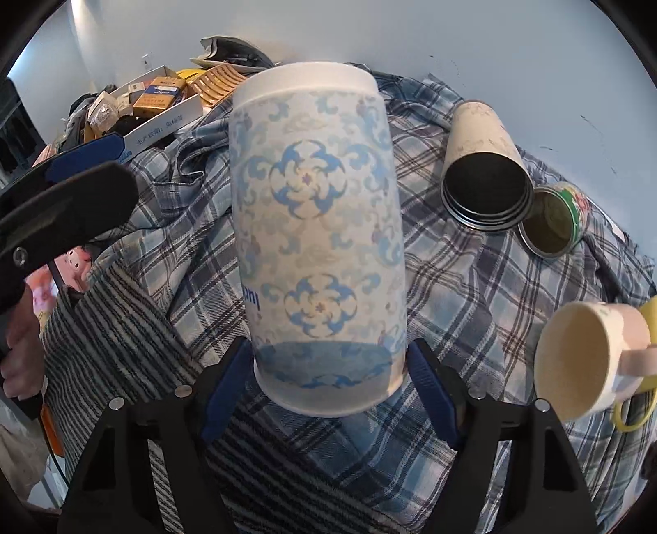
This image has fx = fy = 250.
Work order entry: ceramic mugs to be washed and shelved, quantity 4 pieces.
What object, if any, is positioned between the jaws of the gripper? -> A patterned cylindrical container
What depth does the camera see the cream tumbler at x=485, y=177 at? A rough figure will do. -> 19 cm
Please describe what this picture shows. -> The picture shows a gripper's jaws around a white cylindrical container with a blue floral pattern, above plaid fabric on which cans, mugs and a box of small items also rest.
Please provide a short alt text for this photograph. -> A gripper closes on a pale, blue-patterned cylinder amid cans and mugs on checked cloth.
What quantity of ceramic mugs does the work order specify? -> The work order specifies 4 pieces.
